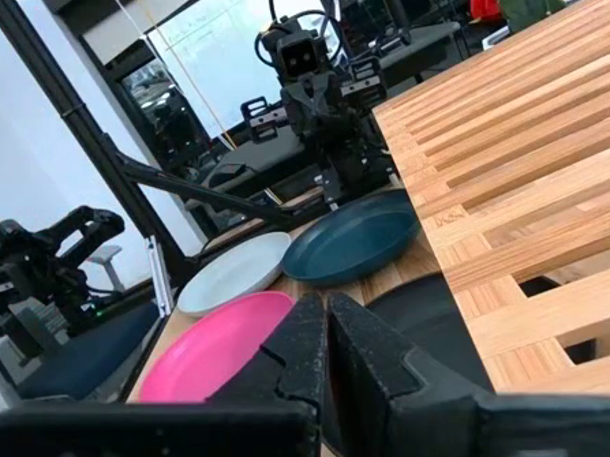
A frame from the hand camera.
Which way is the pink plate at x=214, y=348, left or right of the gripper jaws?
left
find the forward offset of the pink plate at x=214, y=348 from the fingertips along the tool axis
13.8in
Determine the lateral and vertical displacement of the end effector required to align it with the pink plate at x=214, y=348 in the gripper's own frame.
left by 3.6in, down by 10.1in
